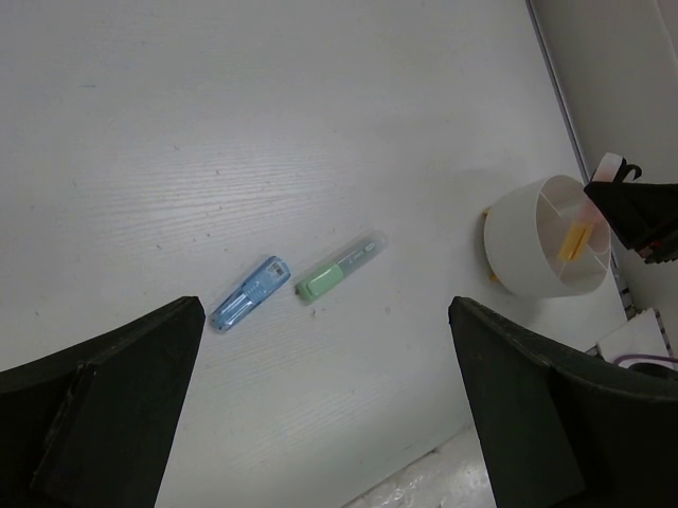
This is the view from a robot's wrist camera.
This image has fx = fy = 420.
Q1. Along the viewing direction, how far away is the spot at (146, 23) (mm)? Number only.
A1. 379

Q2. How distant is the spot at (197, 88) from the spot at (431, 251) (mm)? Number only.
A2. 309

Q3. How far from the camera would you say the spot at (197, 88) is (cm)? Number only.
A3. 39.2

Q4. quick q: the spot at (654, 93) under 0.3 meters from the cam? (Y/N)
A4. N

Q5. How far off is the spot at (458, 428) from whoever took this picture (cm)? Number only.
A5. 47.1

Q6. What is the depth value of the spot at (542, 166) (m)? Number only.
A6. 0.647

